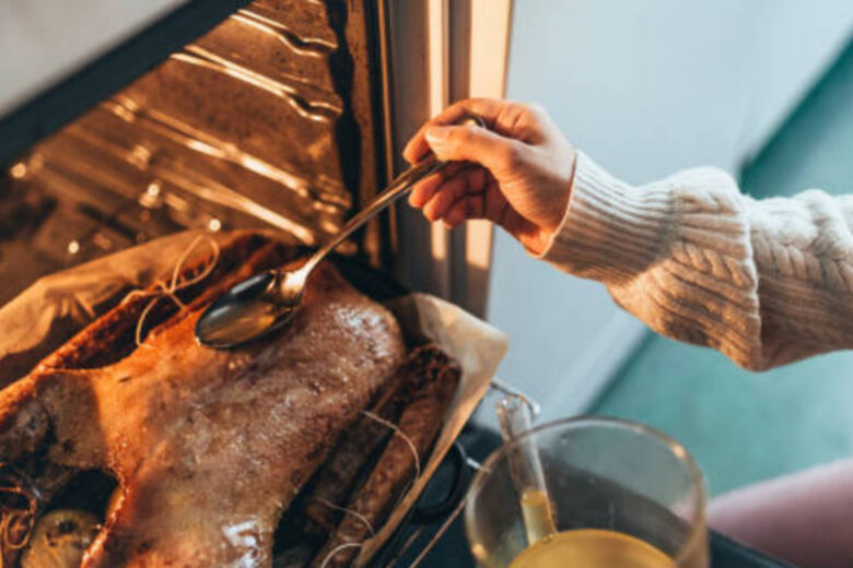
Please work out how wide the sweater cuff at x=608, y=226 is.
Options: 0.141 metres | 0.074 metres | 0.039 metres | 0.268 metres
0.074 metres
Determine the length of the spoon handle at x=385, y=200.
Options: 0.064 metres | 0.126 metres
0.126 metres
What distance separates the spoon handle at x=385, y=200 from the camera?
Options: 2.042 metres | 0.645 metres | 3.633 metres | 1.148 metres
0.645 metres
How far away does the sweater cuff at x=608, y=226 sit from the point where this was shot?
Options: 0.660 metres | 0.449 metres | 1.425 metres | 0.969 metres
0.660 metres
Give me the depth of the metal spoon at x=288, y=286.
Options: 0.682 metres | 1.146 metres
0.682 metres
Length of the metal spoon at x=288, y=286 (longest side)?
Options: 0.655 metres | 0.199 metres | 0.441 metres | 0.296 metres
0.199 metres
